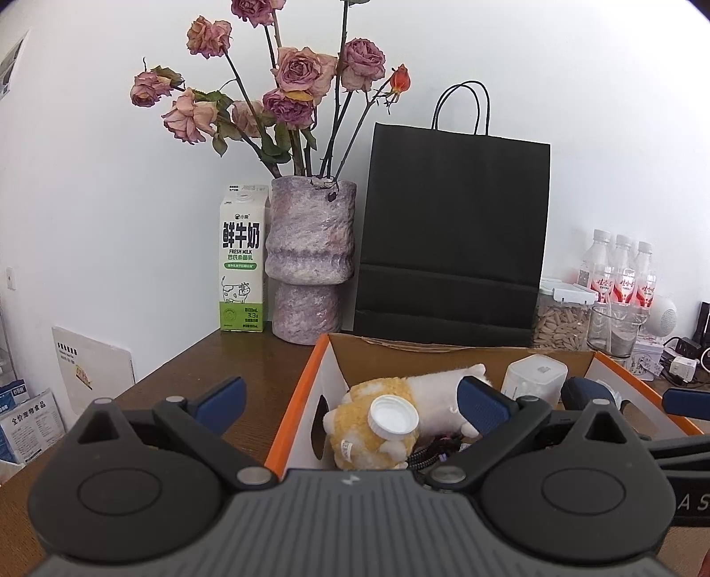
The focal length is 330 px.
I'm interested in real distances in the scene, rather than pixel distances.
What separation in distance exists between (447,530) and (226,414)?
0.305ft

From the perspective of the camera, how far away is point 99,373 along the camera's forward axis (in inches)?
29.00

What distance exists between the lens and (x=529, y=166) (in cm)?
37.6

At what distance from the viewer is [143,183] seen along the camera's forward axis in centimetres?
59.3

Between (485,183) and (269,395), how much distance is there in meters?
0.378

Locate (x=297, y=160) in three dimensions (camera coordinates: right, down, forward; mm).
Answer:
(-74, -185, 418)

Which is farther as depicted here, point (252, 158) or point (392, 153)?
point (252, 158)

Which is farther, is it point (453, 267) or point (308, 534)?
point (453, 267)

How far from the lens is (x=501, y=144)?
0.385 metres

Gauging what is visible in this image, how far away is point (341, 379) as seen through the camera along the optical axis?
337 mm

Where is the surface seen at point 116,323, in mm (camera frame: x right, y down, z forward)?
(-602, 67, 686)

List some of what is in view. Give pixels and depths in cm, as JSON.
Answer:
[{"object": "yellow-and-white plush toy", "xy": [400, 404], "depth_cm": 19.3}, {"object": "green-and-white milk carton", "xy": [243, 262], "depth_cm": 48.9}, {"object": "mottled purple vase", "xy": [311, 258], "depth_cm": 44.4}, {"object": "tall black paper bag", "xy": [453, 231], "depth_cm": 42.2}]

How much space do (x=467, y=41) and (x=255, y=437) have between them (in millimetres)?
682

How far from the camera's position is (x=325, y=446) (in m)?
0.223

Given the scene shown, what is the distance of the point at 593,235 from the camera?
1.493 ft

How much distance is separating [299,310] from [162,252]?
0.374 meters

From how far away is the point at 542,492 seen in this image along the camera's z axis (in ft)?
0.156

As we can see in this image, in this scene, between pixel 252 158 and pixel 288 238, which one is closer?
pixel 288 238
